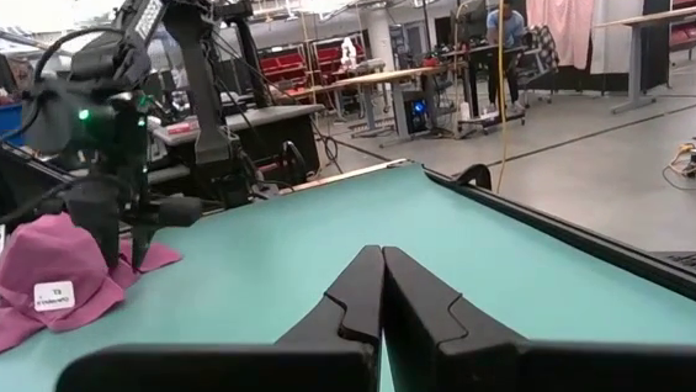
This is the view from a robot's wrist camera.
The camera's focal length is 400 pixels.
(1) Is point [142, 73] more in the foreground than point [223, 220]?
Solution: yes
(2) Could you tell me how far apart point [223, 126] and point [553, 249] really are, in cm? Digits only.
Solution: 55.5
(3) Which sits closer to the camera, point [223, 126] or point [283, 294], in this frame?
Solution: point [283, 294]
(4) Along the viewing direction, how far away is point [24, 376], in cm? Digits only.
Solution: 38.3
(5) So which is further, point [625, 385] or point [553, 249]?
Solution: point [553, 249]
